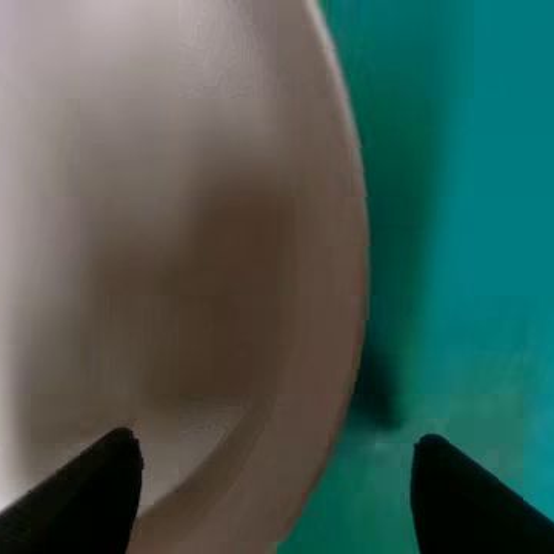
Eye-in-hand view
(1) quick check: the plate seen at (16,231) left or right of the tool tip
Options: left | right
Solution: left
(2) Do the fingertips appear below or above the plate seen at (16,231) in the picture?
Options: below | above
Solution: below
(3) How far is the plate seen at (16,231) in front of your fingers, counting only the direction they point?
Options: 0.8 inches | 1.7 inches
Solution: 0.8 inches
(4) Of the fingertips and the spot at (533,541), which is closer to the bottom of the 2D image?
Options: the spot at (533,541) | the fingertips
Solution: the spot at (533,541)
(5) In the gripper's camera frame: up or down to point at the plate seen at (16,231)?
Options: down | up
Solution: up
